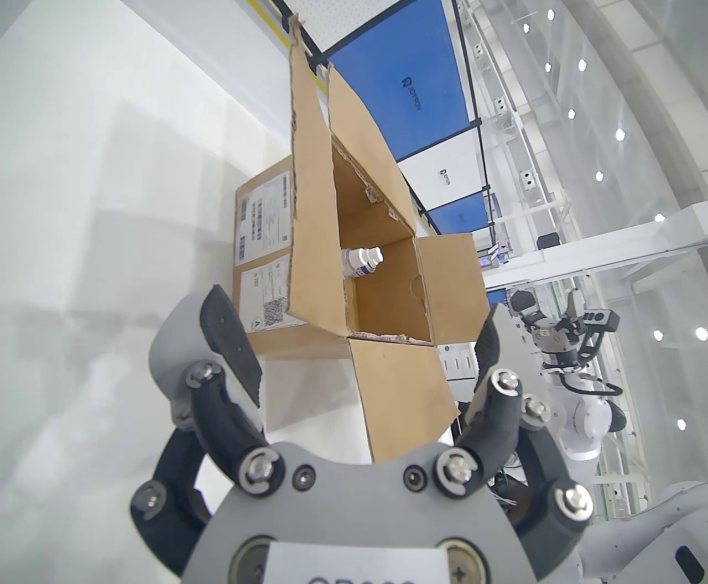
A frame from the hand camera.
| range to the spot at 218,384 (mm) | 77 |
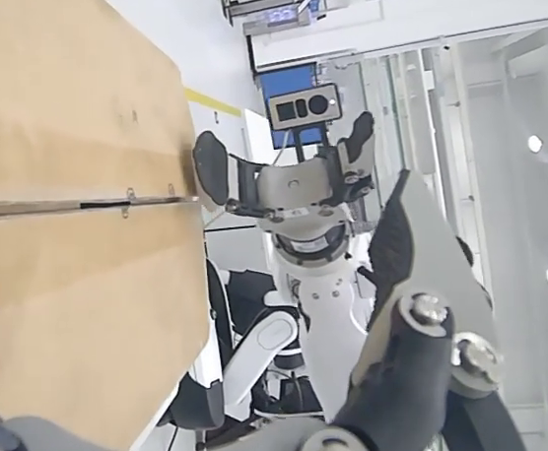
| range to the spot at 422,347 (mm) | 84 |
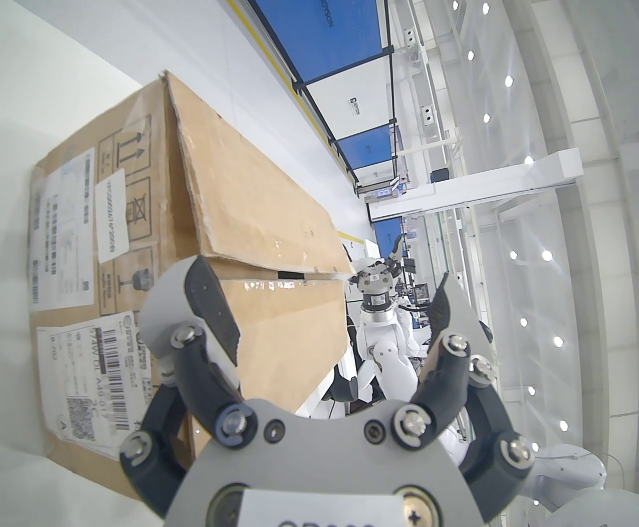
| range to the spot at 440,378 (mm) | 71 |
